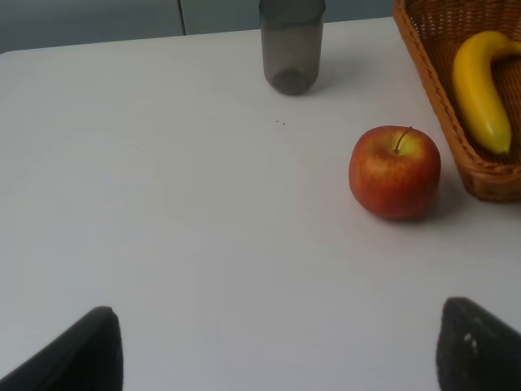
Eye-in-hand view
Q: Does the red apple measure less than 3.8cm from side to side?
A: no
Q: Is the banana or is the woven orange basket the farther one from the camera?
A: From the camera's viewpoint, the farther of the banana and the woven orange basket is the woven orange basket.
